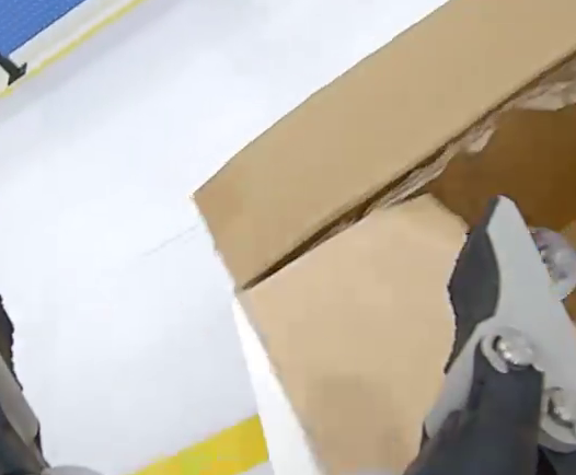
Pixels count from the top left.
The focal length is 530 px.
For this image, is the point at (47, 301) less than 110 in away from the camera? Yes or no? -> yes
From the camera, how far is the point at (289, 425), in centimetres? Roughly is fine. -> 42 cm
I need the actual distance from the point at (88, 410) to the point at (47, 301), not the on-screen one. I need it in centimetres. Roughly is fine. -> 45 cm
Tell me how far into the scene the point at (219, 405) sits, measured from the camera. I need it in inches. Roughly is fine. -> 48 in
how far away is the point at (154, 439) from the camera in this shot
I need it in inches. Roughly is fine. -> 48 in
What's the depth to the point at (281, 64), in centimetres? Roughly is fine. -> 179 cm
